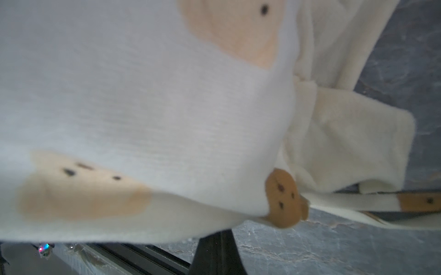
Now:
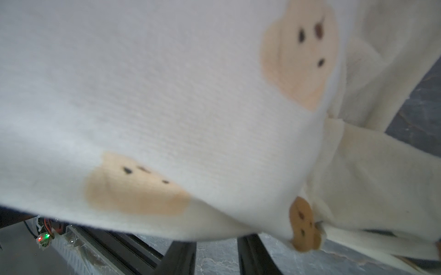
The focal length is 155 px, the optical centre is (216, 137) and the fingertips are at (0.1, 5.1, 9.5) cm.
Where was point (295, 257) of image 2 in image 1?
[275, 230]
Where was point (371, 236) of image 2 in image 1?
[339, 195]
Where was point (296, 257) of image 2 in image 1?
[276, 230]
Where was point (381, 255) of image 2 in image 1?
[348, 212]
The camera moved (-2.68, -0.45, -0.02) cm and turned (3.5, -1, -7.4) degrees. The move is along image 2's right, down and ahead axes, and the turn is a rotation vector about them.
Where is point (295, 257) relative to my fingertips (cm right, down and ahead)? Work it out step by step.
Same point in image 1: (275, 230)
Lens distortion: small
Without the rotation = (275, 230) rotated by (-3.5, 1, 7.4) degrees = (267, 251)
Disparity in x = 267 - 295 = -28 px
Pixels from centre = 267 - 216 = 51 px
Depth = (focal length · move right - pixels from centre · move ahead) / disparity = (155 · (-2.68) - 51 · (-0.02)) / (-28) = (-415.4 - (-1.02)) / (-28) = -414.38 / (-28) = 14.8 cm
Right of the camera ≈ 7.6 cm
Down from the camera ≈ 10.8 cm
Offset = (right, down, depth) - fingertips = (7.6, 10.8, 14.8) - (0.1, 5.1, 9.5) = (7.5, 5.7, 5.3) cm
Between the fingers? no
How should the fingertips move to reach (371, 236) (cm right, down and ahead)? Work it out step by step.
Same point in image 1: (339, 195)
Lens distortion: small
Without the rotation = (339, 195) rotated by (-3.5, 1, 7.4) degrees = (338, 223)
Disparity in x = 338 - 371 = -33 px
Pixels from centre = 338 - 216 = 122 px
Depth = (focal length · move right - pixels from centre · move ahead) / disparity = (155 · (-2.68) - 122 · (-0.02)) / (-33) = (-415.4 - (-2.44)) / (-33) = -412.96 / (-33) = 12.5 cm
Right of the camera ≈ 12.6 cm
Down from the camera ≈ 7.5 cm
Offset = (right, down, depth) - fingertips = (12.6, 7.5, 12.5) - (0.1, 5.1, 9.5) = (12.5, 2.4, 3.0) cm
Between the fingers? no
